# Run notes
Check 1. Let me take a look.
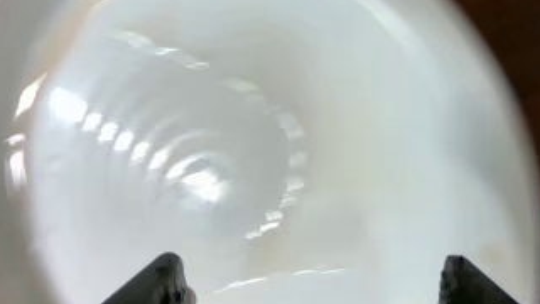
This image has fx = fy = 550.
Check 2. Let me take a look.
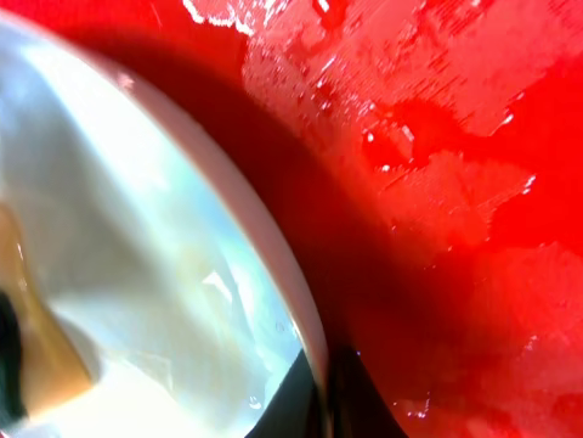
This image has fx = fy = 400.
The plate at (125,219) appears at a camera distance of 10.7 cm.
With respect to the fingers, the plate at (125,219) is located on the left.
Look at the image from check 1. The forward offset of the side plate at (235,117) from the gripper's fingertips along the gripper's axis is 7.8 cm.
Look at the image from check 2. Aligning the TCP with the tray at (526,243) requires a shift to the right.
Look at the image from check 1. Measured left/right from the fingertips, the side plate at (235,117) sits 2.4 cm left.
